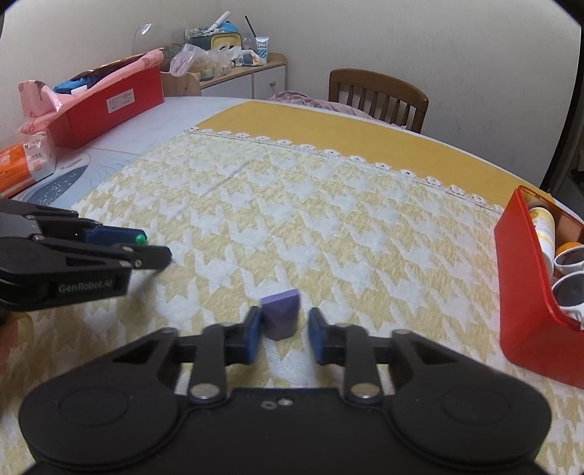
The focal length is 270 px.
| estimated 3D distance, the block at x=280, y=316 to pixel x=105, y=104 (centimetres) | 60.4 |
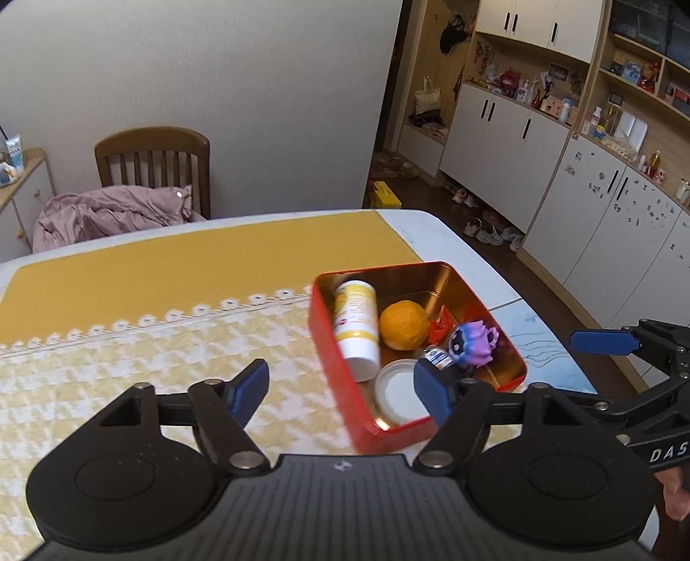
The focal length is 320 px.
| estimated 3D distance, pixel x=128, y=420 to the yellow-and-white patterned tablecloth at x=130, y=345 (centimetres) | 28.6 |
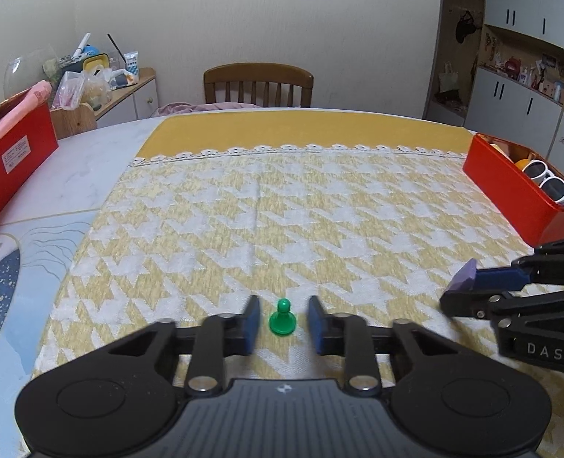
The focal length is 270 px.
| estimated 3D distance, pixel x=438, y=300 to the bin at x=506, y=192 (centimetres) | 20.9 |
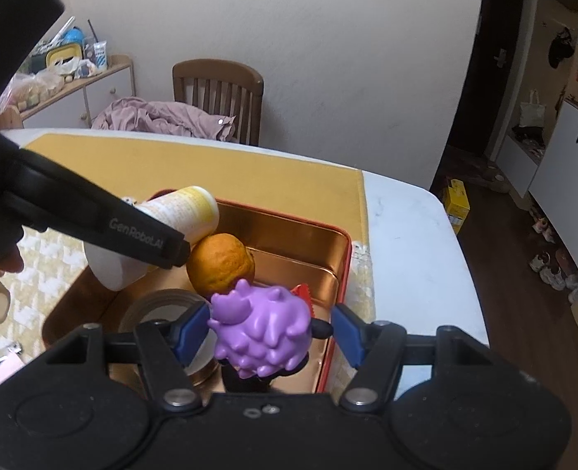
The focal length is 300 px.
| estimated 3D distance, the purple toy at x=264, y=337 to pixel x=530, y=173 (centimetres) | 263.2 |
